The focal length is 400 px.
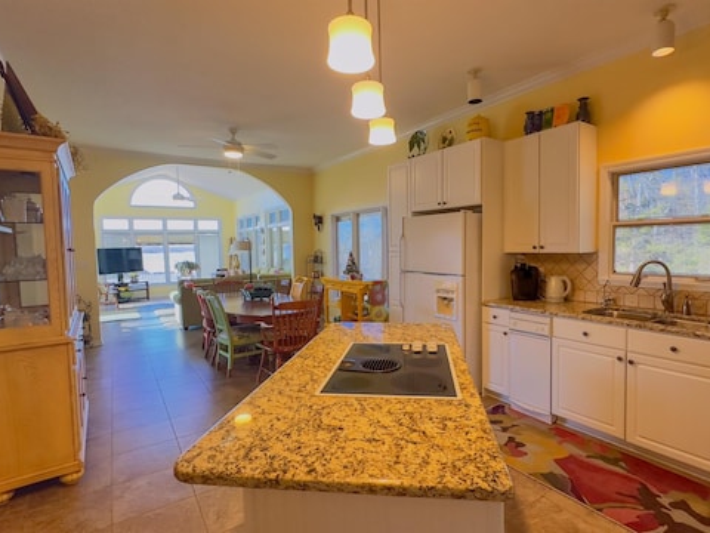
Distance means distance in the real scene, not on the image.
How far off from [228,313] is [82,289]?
2678 millimetres

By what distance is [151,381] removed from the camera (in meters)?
4.33

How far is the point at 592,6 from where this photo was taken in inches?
92.5

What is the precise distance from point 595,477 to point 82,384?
140 inches

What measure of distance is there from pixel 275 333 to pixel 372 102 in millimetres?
2658

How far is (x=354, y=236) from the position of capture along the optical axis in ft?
20.9

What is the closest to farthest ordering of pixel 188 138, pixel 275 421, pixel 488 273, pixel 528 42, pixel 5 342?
pixel 275 421
pixel 5 342
pixel 528 42
pixel 488 273
pixel 188 138

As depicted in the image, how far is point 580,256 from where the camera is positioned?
126 inches

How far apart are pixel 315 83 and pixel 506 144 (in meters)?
1.77

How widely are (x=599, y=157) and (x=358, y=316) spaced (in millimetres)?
3098

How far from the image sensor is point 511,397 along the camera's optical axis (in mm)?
3246

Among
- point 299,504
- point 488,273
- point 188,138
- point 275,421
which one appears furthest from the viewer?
point 188,138

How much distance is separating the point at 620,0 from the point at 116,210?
1243 centimetres

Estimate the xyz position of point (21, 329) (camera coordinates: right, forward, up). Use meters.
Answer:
(-1.86, 2.37, -0.35)

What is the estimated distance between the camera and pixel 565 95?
10.6 feet

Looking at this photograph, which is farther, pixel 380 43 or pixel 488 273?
pixel 488 273

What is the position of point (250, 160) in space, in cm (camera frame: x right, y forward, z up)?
(-169, 672, 174)

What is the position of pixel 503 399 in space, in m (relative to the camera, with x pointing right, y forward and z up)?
(1.30, 3.42, -1.15)

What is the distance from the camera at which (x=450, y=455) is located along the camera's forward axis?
0.98m

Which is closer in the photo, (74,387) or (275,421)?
(275,421)

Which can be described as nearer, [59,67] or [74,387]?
[74,387]

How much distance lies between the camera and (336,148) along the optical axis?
19.2ft

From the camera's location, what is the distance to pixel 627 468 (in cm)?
236
